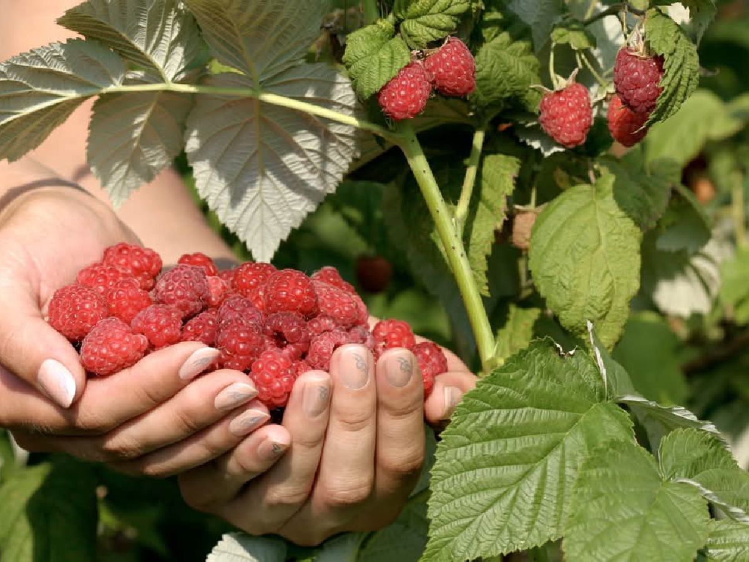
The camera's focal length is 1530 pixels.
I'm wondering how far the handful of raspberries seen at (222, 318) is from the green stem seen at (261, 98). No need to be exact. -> The distance is about 7 cm.
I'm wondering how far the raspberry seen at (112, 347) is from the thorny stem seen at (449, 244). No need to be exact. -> The distance is about 11 cm.
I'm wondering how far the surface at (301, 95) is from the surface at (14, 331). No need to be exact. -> The distance is about 12 cm.
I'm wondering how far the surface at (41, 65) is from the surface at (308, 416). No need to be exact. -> The distance is about 14 cm.
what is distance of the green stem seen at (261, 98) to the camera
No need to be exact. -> 50 cm, roughly.
